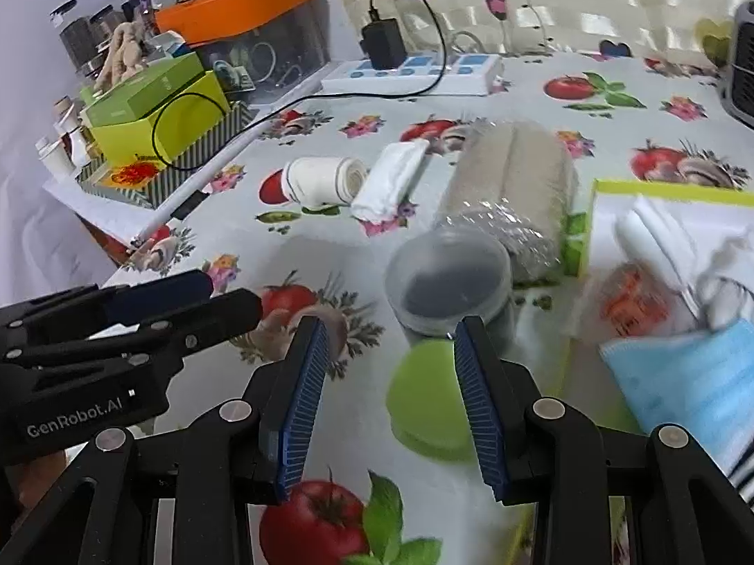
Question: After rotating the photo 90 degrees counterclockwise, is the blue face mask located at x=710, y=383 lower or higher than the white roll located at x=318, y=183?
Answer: Higher.

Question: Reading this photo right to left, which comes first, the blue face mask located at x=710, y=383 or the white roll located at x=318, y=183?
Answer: The blue face mask.

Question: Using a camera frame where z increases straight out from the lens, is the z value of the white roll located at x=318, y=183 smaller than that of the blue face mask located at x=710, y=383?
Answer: No.

